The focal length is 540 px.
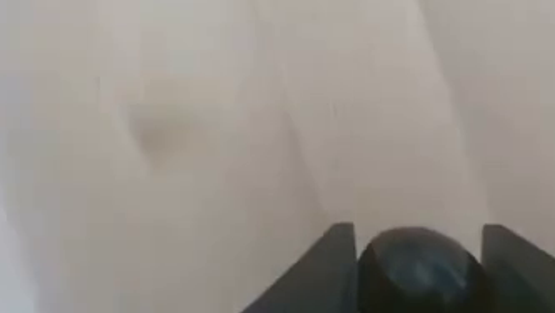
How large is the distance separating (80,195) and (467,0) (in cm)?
13.0

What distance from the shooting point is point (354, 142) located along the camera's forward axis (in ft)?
0.510

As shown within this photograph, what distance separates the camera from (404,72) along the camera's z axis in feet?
0.496

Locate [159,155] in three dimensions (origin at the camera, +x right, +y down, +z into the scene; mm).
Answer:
(-34, 0, 172)

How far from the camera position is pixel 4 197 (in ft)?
0.614

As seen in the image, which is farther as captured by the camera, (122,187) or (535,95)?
(122,187)

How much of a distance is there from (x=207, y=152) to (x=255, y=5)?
0.150 feet

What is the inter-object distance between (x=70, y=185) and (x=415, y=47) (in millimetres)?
114

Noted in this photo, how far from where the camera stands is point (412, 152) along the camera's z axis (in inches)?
5.94

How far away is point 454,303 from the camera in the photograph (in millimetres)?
86

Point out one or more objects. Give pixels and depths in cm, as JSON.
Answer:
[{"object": "dark berry", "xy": [422, 297], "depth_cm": 8.7}]

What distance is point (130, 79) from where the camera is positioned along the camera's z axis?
174 millimetres

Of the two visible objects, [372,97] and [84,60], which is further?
[84,60]

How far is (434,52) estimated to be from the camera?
0.488 feet

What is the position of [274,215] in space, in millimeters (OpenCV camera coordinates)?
(0, 17, 163)

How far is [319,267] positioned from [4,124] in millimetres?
141

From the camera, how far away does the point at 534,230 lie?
0.464 feet

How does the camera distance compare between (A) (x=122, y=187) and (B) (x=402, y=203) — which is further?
(A) (x=122, y=187)
